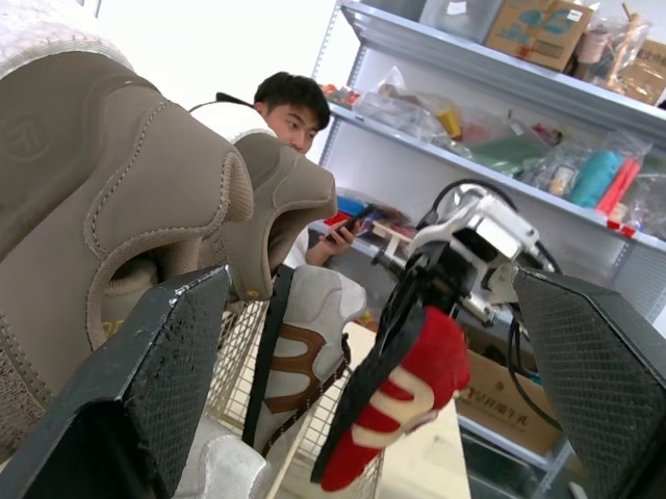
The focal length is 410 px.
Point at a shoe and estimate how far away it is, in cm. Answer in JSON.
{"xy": [399, 390], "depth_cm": 25.6}
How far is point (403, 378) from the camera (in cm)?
25.6
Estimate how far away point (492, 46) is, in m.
1.359
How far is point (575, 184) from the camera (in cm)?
136.3
